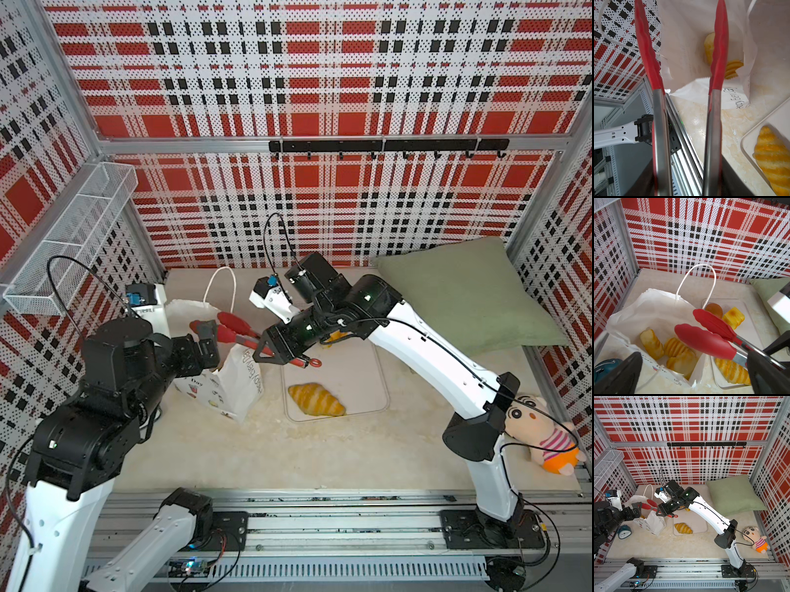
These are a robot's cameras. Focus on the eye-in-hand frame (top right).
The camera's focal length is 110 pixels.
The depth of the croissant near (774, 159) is 25.2 centimeters.
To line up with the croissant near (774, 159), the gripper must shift right.
